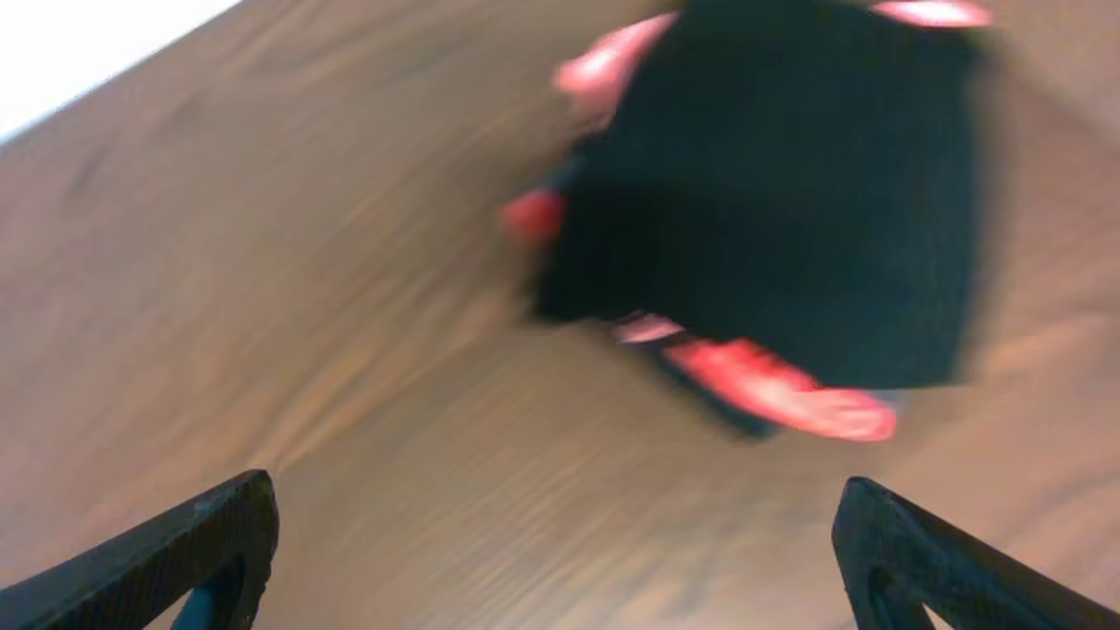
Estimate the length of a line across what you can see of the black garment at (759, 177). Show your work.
Real size ~ 21.8 cm
Endpoints: (593, 140), (979, 227)
Size in the image = sqrt((979 - 593)**2 + (227 - 140)**2) = 396 px
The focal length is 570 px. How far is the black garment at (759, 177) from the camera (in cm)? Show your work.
Depth = focal length * real size / size in the image = 570 * 21.8 / 396 = 31.4 cm
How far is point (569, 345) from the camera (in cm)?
32.3
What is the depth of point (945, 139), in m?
0.319
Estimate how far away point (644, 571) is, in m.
0.281
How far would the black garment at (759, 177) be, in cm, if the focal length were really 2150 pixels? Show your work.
Depth = focal length * real size / size in the image = 2150 * 21.8 / 396 = 118.4 cm
